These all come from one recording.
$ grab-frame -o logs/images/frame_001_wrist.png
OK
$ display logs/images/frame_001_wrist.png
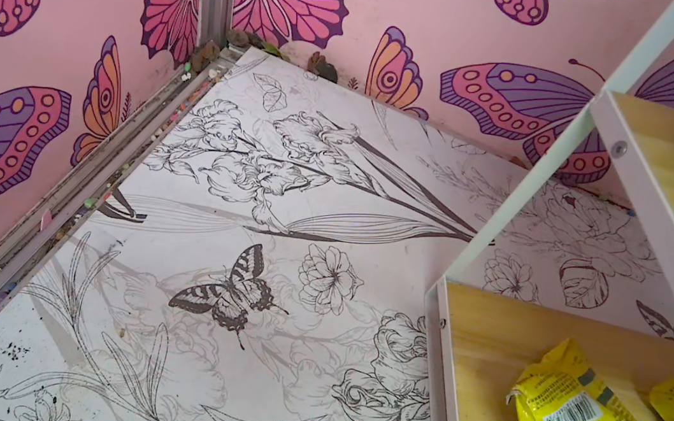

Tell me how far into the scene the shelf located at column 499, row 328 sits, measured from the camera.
From the viewpoint of this photo, the shelf located at column 499, row 328 is 34.5 centimetres away.

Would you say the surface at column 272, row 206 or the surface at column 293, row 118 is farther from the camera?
Looking at the surface at column 272, row 206 and the surface at column 293, row 118, the one further back is the surface at column 293, row 118.

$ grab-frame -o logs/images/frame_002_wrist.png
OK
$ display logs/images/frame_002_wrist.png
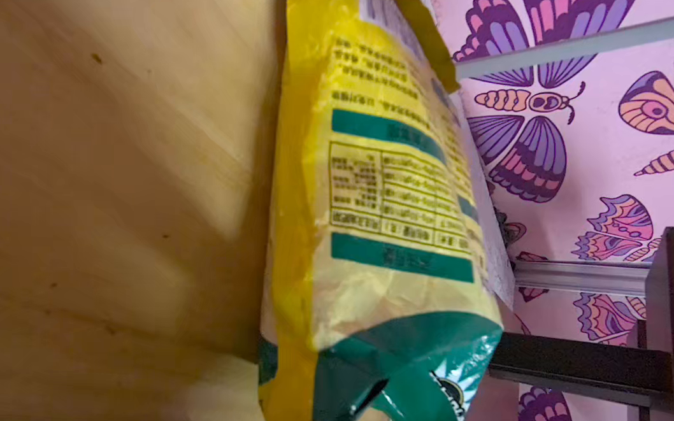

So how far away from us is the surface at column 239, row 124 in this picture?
The surface at column 239, row 124 appears at a camera distance of 11.2 centimetres.

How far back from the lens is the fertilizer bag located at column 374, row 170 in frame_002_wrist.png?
The fertilizer bag located at column 374, row 170 in frame_002_wrist.png has a depth from the camera of 11.0 centimetres.

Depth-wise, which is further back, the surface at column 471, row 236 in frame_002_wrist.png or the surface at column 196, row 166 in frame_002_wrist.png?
Checking the surface at column 471, row 236 in frame_002_wrist.png against the surface at column 196, row 166 in frame_002_wrist.png, the farther from the camera turns out to be the surface at column 471, row 236 in frame_002_wrist.png.

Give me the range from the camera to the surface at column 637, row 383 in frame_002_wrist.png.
The surface at column 637, row 383 in frame_002_wrist.png appears at a camera distance of 30.6 centimetres.

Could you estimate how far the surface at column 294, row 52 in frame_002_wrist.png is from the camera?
The distance between the lens and the surface at column 294, row 52 in frame_002_wrist.png is 11.8 centimetres.

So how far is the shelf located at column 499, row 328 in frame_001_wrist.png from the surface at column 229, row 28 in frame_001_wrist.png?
distance from the shelf located at column 499, row 328 in frame_001_wrist.png to the surface at column 229, row 28 in frame_001_wrist.png is roughly 47.6 centimetres

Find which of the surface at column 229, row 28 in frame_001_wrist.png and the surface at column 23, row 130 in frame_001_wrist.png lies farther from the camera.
When the surface at column 229, row 28 in frame_001_wrist.png and the surface at column 23, row 130 in frame_001_wrist.png are compared by camera distance, the farther is the surface at column 229, row 28 in frame_001_wrist.png.

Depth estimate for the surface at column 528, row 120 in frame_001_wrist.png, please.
From where the picture was taken, the surface at column 528, row 120 in frame_001_wrist.png is about 53.5 centimetres away.

